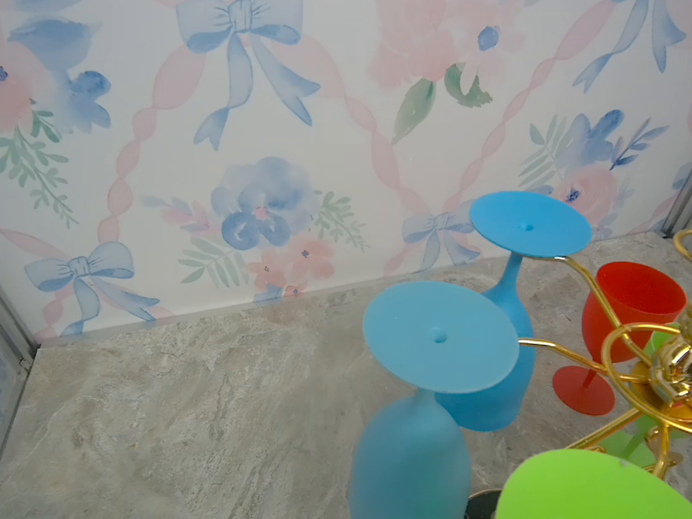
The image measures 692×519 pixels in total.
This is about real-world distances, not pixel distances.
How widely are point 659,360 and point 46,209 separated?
2.134ft

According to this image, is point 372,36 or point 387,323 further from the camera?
point 372,36

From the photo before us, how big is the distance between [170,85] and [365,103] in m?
0.246

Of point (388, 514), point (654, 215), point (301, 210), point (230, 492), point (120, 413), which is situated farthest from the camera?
point (654, 215)

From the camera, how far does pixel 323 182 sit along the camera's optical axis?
637mm

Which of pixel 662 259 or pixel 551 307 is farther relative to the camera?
pixel 662 259

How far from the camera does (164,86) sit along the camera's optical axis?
1.703 ft

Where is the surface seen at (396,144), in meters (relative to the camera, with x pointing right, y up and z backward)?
(0.072, 0.153, -0.637)

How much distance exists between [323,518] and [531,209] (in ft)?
1.133

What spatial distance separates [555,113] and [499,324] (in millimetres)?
579

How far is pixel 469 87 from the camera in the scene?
0.622m

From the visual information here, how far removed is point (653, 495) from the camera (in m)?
0.141

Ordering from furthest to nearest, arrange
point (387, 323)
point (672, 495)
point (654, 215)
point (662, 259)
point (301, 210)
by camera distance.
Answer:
1. point (654, 215)
2. point (662, 259)
3. point (301, 210)
4. point (387, 323)
5. point (672, 495)

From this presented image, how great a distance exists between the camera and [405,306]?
22.0 cm

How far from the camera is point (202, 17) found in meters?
0.497

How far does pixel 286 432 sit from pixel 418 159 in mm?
416

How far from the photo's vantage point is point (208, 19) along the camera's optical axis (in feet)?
1.635

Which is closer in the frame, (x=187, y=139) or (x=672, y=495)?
(x=672, y=495)

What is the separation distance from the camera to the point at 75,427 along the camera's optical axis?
1.640 ft

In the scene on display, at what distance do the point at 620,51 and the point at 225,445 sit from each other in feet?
2.452

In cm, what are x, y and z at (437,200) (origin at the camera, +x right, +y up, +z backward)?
(14.8, 8.6, -70.5)

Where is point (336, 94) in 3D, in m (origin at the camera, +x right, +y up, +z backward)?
(-0.014, 0.200, -0.579)

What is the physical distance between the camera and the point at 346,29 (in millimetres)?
544
